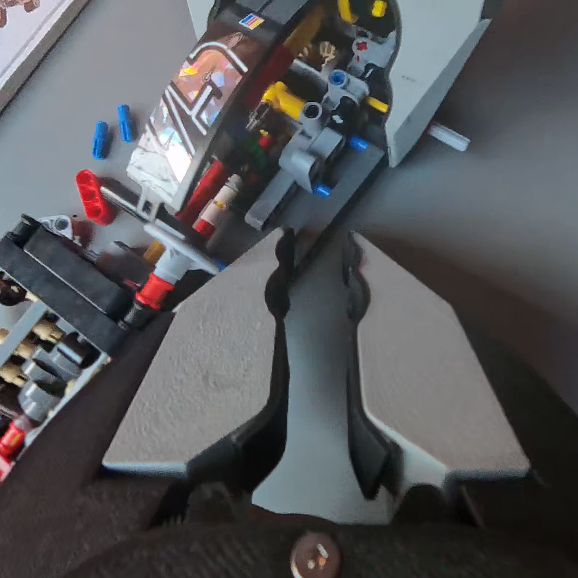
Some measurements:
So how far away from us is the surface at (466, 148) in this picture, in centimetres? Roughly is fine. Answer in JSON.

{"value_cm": 16}

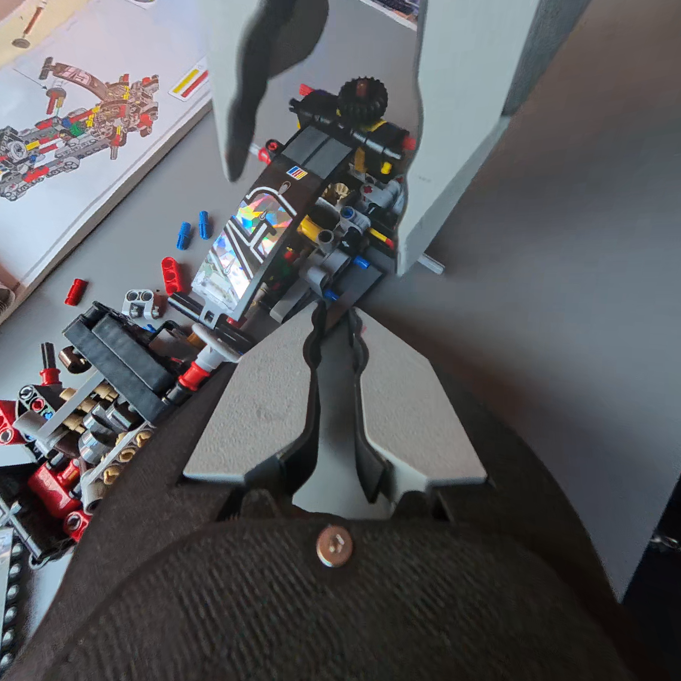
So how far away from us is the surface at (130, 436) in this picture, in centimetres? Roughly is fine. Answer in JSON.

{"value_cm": 11}

